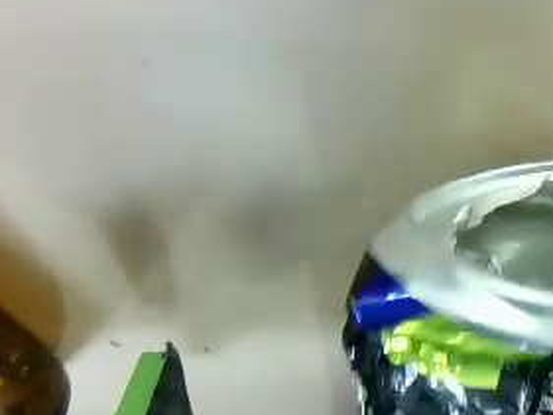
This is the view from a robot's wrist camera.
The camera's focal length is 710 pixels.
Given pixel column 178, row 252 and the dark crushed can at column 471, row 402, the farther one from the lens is pixel column 178, row 252.
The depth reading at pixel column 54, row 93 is 142 millimeters.
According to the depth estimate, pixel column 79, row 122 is 145 millimeters from the camera.
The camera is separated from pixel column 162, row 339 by 174 millimeters.
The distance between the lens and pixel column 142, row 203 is 153 millimeters.
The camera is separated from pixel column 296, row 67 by 133 millimeters.
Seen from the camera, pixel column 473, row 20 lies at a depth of 124 millimeters.
